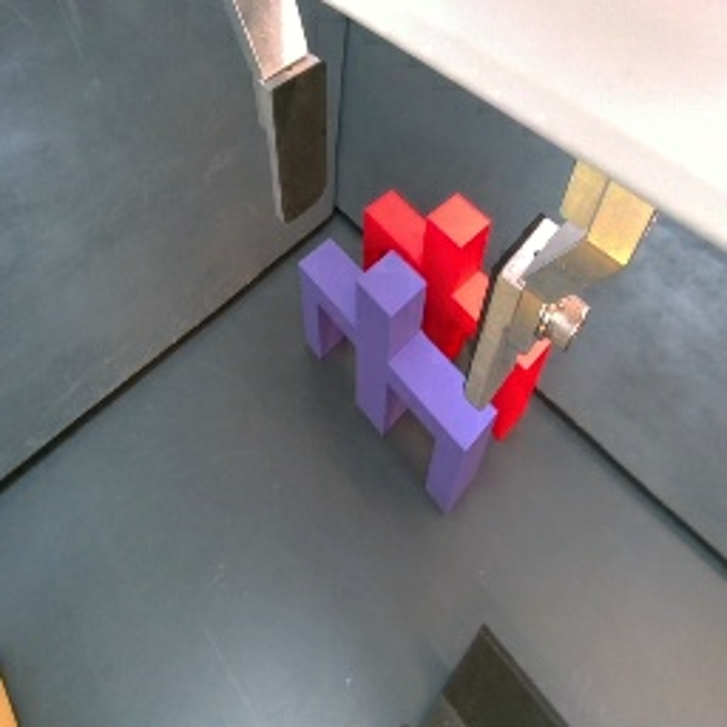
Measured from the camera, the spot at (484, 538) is 0.297 meters away.
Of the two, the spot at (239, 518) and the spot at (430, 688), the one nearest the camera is the spot at (430, 688).
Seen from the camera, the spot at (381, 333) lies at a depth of 0.267 meters.
